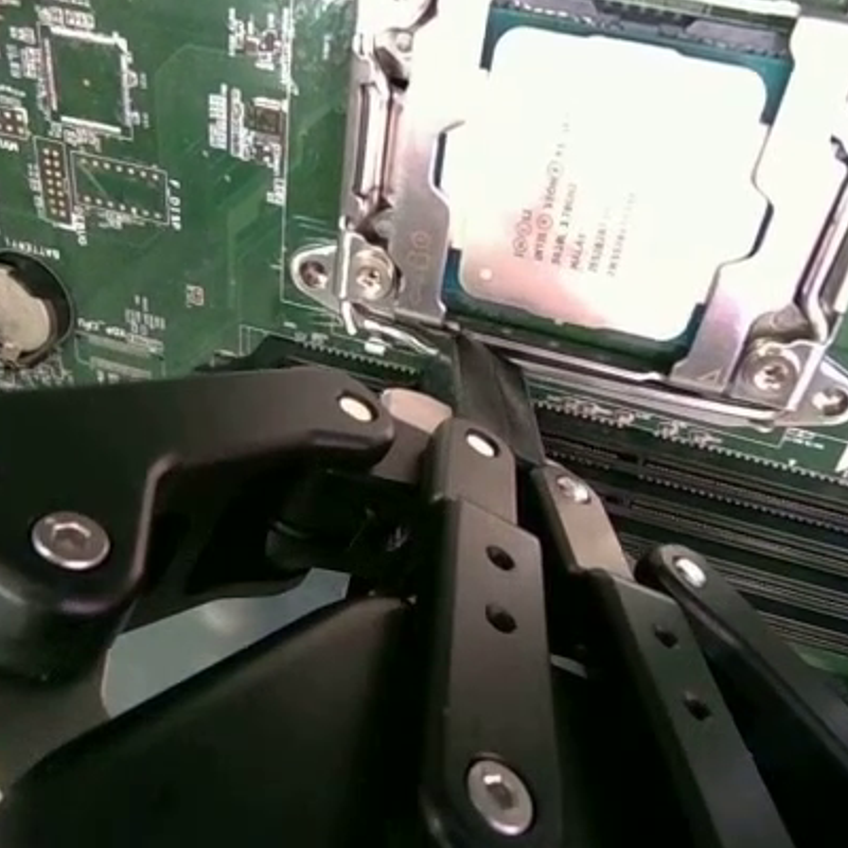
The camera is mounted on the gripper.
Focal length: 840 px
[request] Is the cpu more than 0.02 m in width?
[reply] Yes
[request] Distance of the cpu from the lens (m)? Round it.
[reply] 0.13
